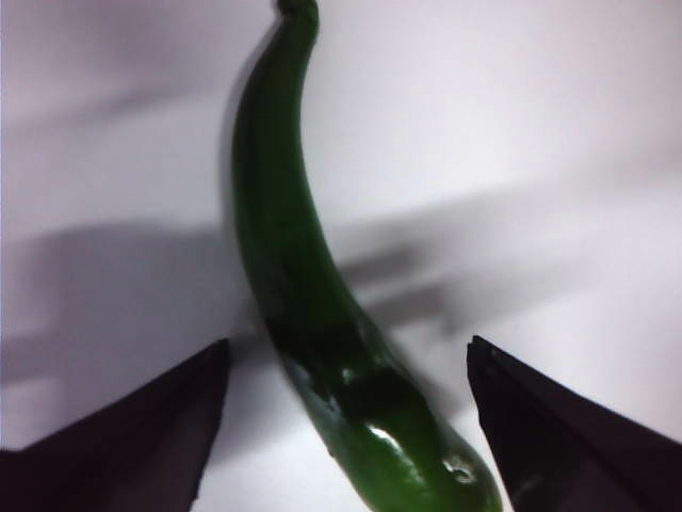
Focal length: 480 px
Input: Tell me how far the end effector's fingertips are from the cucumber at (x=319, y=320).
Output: About 19 millimeters
